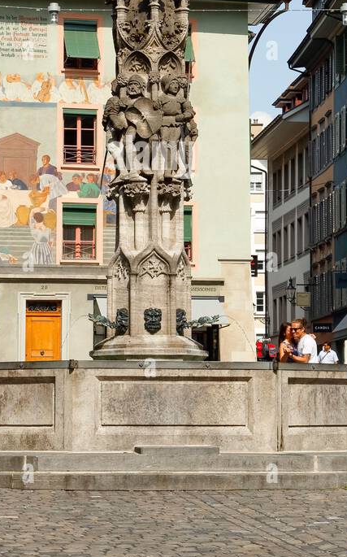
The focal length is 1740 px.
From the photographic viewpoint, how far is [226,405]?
16.5 metres

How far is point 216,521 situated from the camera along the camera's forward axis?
12799mm

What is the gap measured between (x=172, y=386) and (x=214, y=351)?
32.7m

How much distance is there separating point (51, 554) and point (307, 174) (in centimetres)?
6920

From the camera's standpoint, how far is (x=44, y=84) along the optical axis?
49034 mm

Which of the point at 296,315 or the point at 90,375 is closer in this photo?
the point at 90,375

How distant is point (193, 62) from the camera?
49928 millimetres

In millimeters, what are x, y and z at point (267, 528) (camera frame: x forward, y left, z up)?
(12302, -659, -1742)

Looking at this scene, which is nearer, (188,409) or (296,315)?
(188,409)

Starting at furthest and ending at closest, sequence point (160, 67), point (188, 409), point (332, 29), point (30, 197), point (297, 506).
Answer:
point (332, 29) → point (30, 197) → point (160, 67) → point (188, 409) → point (297, 506)

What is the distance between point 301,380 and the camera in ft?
55.1

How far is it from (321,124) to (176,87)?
5602 cm

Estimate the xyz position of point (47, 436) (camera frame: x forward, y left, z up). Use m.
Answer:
(16.18, 1.16, -1.45)

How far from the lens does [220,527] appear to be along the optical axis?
1242 cm

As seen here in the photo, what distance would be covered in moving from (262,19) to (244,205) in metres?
5.96

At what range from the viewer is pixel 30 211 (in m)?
48.3

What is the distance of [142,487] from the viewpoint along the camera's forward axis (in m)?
15.0

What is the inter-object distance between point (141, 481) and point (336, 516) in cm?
239

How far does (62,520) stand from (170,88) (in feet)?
25.7

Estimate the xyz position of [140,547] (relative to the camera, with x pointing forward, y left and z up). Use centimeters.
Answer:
(1115, 21, -170)

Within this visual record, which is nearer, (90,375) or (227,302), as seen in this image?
(90,375)

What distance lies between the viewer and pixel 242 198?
163 feet

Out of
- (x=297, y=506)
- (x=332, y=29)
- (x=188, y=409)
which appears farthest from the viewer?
(x=332, y=29)
